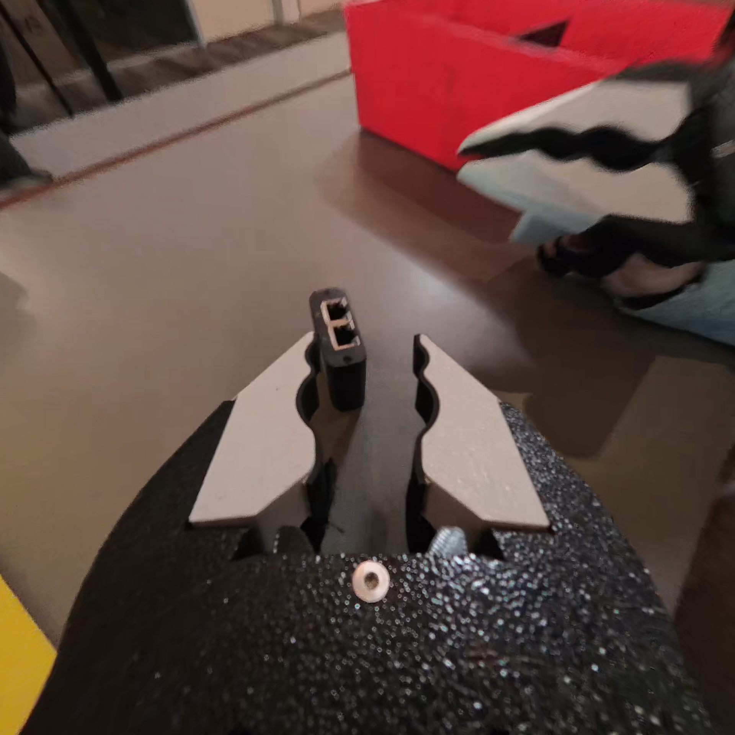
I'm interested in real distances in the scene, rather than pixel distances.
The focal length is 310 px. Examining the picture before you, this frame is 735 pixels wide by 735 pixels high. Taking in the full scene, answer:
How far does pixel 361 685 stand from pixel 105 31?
4268mm

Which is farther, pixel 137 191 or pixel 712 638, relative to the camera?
pixel 137 191

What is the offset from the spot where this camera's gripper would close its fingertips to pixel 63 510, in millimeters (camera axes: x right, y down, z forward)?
(-159, 91, 10)

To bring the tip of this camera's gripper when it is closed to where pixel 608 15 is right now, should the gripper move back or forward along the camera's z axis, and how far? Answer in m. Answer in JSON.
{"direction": "forward", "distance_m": 0.162}

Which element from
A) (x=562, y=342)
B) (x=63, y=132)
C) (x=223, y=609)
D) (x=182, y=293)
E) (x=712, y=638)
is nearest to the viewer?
(x=223, y=609)

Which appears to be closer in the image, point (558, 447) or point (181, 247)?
point (558, 447)

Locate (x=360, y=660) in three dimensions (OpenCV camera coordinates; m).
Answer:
(-0.001, 0.039, 0.042)

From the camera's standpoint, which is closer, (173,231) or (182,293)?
(182,293)

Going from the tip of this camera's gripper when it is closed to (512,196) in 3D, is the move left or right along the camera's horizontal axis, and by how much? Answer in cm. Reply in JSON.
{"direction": "right", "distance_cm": 6.5}

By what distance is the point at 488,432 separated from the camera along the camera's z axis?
81 millimetres

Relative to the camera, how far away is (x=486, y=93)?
25.8 cm

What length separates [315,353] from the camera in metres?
0.123

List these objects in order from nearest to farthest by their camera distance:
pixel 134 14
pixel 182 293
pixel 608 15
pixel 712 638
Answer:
pixel 712 638
pixel 182 293
pixel 608 15
pixel 134 14

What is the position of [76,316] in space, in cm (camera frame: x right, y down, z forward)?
(-21.9, -3.9, 23.2)

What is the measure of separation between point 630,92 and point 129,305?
32.6 cm

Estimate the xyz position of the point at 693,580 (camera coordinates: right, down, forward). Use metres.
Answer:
(0.149, 0.098, 0.141)

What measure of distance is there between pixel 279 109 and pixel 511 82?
1.071 feet

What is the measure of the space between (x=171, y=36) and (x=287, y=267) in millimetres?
4205

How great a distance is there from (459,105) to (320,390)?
29.1 centimetres

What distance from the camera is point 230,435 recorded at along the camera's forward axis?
80 mm

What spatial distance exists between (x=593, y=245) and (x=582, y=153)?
0.045m

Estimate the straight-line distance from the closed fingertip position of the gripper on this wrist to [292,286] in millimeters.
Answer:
122

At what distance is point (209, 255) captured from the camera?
26.7 cm

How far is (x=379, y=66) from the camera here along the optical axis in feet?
1.034

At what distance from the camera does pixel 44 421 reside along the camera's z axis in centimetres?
18.7

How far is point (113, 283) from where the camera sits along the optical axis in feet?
0.822

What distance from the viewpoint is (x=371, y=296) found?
0.239 m
